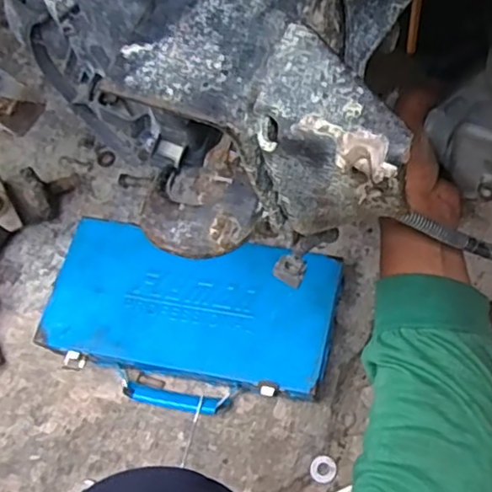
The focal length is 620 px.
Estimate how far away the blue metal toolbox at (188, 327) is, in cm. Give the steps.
Endpoints: (47, 302), (330, 349)
Physical size ≈ 31.2 cm
Size in the image = √((330 − 47)² + (349 − 302)²) = 287 px
Depth = focal length × physical size ÷ size in the image = 620 × 31.2 ÷ 287 = 67.4 cm
